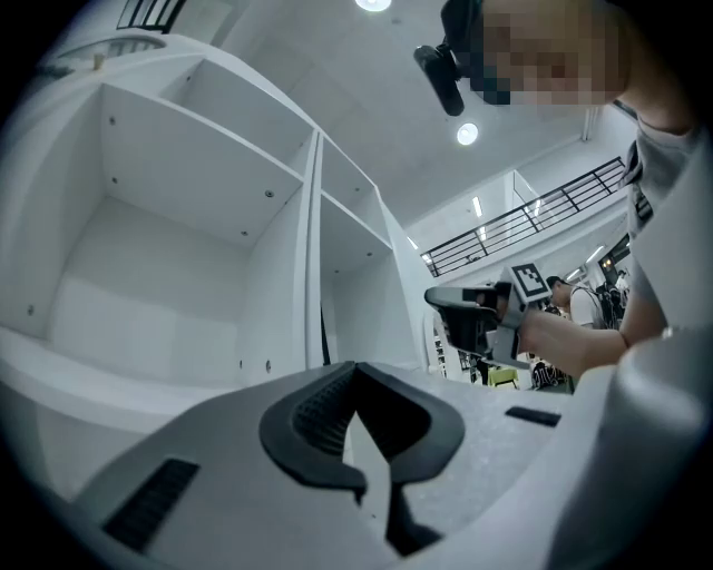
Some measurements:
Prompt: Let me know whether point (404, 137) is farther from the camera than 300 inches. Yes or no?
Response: No.

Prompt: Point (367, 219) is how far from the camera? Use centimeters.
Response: 54 centimeters.

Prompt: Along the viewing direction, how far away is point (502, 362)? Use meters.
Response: 0.17 meters.

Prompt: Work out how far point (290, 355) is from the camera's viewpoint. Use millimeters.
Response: 150 millimeters.

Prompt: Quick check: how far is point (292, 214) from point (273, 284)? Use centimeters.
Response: 11 centimeters.

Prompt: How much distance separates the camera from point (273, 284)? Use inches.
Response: 8 inches.

